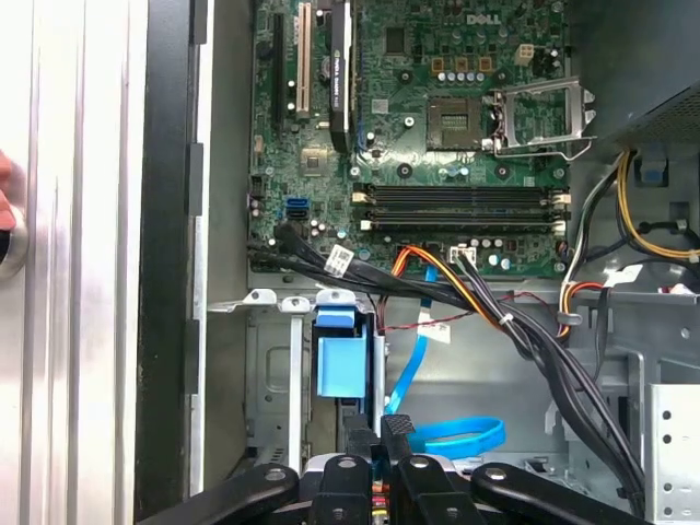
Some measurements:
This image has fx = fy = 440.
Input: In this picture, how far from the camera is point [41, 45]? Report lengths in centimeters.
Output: 37.2 cm
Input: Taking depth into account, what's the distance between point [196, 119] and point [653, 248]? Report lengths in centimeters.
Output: 29.6 cm
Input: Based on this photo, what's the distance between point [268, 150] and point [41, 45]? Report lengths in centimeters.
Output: 22.9 cm
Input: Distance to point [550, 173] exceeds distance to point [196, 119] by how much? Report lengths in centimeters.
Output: 14.4 cm
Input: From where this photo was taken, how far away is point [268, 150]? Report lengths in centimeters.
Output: 34.0 cm
